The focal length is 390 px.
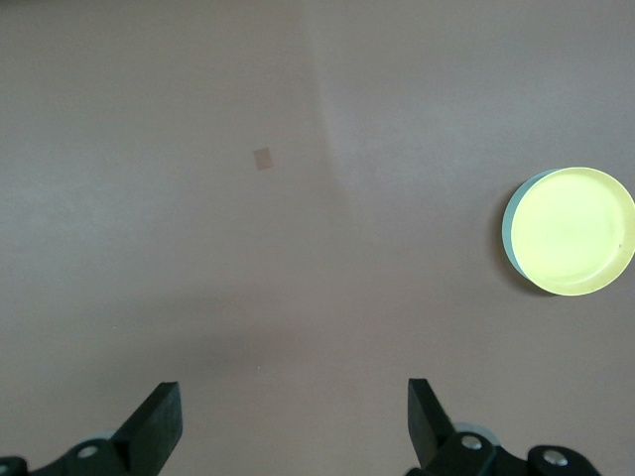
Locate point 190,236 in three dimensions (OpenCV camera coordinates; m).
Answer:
(-0.195, -0.009, 0.573)

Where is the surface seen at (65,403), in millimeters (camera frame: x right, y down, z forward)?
(-397, 251, 594)

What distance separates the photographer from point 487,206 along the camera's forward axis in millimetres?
574

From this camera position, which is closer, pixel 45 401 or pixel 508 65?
pixel 508 65

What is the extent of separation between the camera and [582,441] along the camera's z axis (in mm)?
606

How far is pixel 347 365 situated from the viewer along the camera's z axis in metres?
0.592

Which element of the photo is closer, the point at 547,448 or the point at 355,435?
the point at 547,448

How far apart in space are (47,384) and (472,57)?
2.661 feet

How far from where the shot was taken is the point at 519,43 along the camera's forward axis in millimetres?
553

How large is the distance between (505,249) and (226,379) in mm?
469

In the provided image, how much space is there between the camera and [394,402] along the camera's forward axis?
59.8cm

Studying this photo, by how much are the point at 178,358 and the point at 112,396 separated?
121 mm

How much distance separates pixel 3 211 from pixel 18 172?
0.064 m

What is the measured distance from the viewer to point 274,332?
58.7 cm

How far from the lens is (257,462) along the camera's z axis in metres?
0.605

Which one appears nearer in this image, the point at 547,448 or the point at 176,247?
the point at 547,448

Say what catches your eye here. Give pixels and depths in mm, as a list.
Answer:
- yellow plate [573, 230]: 571 mm

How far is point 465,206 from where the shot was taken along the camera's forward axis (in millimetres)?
574
